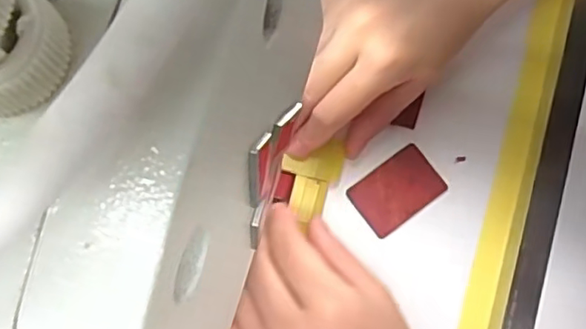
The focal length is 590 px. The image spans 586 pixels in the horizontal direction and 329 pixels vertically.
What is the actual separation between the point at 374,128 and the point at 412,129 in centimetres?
2.8

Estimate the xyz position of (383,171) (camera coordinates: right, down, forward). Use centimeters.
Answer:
(5.4, 0.4, 35.2)

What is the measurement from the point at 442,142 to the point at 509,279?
9.0 centimetres

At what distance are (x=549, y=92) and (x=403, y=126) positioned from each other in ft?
0.305

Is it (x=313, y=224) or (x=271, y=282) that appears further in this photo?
(x=313, y=224)

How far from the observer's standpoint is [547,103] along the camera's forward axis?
1.186ft

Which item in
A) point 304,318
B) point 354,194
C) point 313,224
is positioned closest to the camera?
point 304,318

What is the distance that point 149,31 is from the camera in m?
0.077

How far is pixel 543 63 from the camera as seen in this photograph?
362 mm

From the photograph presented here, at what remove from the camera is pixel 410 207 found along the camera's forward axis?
1.138ft

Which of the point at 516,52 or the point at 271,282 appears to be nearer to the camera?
the point at 271,282

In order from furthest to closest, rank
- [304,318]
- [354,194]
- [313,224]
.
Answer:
[354,194] > [313,224] > [304,318]

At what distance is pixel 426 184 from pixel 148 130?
11.25 inches

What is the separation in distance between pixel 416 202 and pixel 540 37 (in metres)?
0.131

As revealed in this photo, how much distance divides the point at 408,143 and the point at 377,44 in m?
0.083

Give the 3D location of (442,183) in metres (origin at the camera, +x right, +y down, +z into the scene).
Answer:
(0.089, 0.011, 0.350)

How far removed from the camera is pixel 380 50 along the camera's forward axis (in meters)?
0.292

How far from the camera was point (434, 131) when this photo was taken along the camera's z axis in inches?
13.94

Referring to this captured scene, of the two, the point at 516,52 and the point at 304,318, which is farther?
the point at 516,52

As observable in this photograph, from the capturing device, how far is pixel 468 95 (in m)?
0.358

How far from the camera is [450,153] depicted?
35.5 centimetres

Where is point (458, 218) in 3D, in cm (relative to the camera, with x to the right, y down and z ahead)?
(10.0, 3.2, 35.4)

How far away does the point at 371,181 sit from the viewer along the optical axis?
351 millimetres
